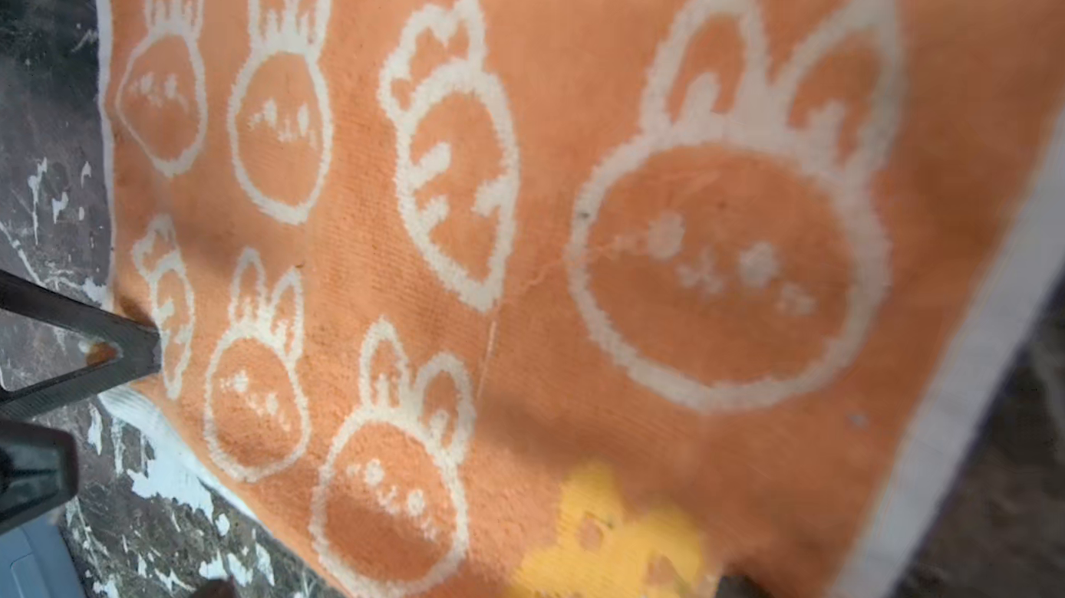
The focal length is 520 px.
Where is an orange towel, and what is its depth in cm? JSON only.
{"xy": [617, 162], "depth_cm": 9.9}
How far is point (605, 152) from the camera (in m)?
0.100
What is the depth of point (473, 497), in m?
0.128
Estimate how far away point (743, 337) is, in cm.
9.2
